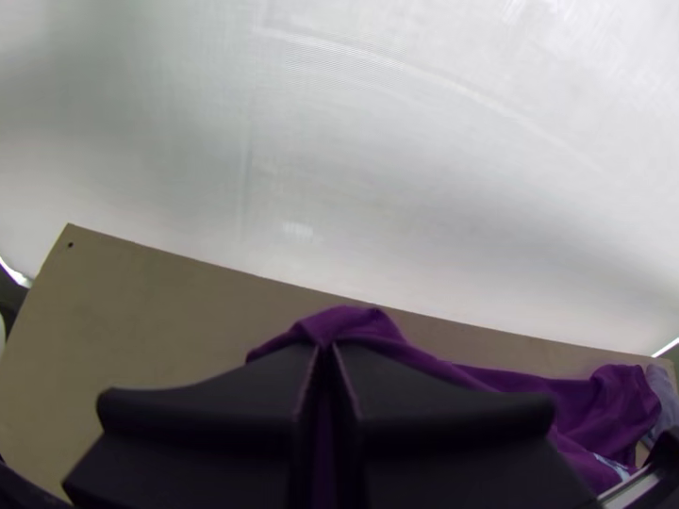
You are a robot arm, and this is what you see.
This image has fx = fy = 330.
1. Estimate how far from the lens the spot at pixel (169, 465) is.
Approximately 3.3 centimeters.
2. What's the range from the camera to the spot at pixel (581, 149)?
Approximately 21.5 centimeters.
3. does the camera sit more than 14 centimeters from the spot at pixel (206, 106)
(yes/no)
Yes.
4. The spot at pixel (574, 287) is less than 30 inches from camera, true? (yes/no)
Yes.
